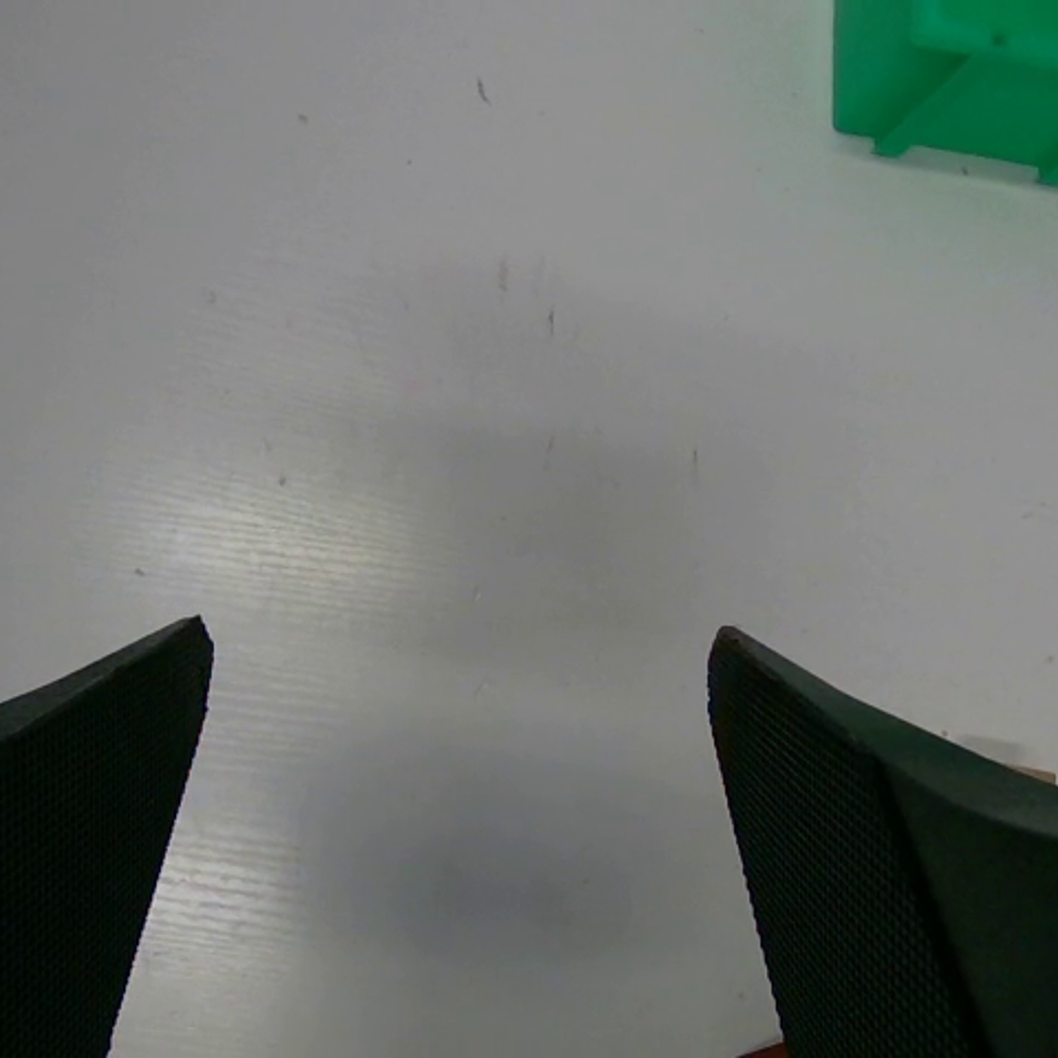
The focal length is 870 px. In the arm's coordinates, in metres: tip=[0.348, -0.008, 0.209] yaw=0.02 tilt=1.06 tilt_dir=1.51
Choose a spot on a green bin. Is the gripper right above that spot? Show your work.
Green bin: at (1021, 76)
Spot straight below the gripper: (402, 666)
Error right in the picture ≈ 0.245 m
Error up in the picture ≈ 0.244 m
Picture right, in the arm's axes = (cos(yaw), sin(yaw)) = (cos(0.02), sin(0.02)) = (1.000, 0.020)
Picture up, in the arm's axes = (-sin(yaw), cos(yaw)) = (-0.020, 1.000)
Move = error right × picture right + error up × picture up = 0.245 × (1.000, 0.020) + 0.244 × (-0.020, 1.000) = (0.240, 0.249) m
Goal = tip + move = (0.348, -0.008) + (0.240, 0.249) = (0.588, 0.241) m
Length of the move = √(0.240² + 0.249²) = 0.346 m
Lined up (within 0.02 m)? 0.346 ≥ 0.02, so no
